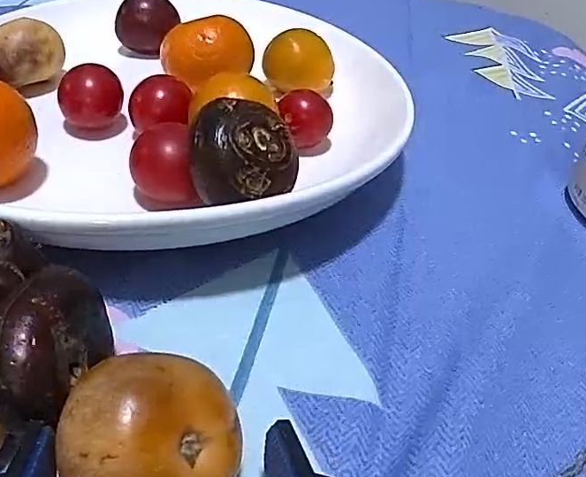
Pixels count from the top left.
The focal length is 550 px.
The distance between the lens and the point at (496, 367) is 17.7 centimeters.
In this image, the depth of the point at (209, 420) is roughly 11.0 centimeters.
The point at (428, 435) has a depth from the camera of 15.2 centimeters.
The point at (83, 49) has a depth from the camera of 31.1 centimeters.
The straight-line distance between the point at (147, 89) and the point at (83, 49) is 12.5 centimeters.
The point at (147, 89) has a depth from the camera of 22.2 centimeters.
